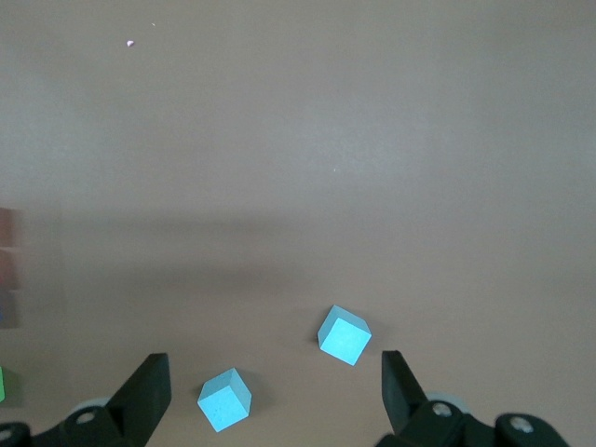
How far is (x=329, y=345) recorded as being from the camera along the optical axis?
21.70 inches

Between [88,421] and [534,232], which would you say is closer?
[88,421]

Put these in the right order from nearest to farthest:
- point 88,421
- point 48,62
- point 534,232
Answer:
point 88,421, point 48,62, point 534,232

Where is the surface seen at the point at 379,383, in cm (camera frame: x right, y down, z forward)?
(13.9, 27.6, 62.7)

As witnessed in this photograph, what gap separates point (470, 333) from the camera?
618 millimetres

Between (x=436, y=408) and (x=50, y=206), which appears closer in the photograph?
(x=436, y=408)

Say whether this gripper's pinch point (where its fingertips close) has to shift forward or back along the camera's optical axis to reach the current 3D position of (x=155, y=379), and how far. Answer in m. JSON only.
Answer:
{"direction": "back", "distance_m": 0.029}

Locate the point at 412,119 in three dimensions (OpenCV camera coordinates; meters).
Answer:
(0.177, -0.167, 0.570)

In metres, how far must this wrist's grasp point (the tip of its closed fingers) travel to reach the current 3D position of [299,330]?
0.462

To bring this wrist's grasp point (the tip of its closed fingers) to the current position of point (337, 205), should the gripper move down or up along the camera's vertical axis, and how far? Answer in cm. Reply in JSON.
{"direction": "up", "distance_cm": 9.2}

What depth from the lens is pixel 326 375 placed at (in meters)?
0.623

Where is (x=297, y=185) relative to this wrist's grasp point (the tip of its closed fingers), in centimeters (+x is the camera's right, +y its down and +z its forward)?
(0.7, -12.3, 41.5)

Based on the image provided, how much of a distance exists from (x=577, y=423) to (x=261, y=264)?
0.637 m

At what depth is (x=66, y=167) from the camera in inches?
22.33

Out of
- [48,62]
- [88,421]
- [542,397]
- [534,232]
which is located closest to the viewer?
[88,421]

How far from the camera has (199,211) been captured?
1.906ft

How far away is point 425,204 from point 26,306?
0.682 meters

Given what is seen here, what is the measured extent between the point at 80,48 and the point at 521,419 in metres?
0.679

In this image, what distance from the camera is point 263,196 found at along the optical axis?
58.0 centimetres

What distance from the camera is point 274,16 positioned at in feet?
1.790

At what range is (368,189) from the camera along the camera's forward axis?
0.582 m

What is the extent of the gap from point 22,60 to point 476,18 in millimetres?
699

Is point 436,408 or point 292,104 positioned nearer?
point 436,408

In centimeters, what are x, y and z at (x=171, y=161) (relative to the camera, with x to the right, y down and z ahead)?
(-20.3, -10.1, 57.0)

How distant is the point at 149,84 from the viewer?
554 millimetres

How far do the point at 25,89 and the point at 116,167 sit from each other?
0.178 m

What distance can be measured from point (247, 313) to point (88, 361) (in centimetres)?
28.7
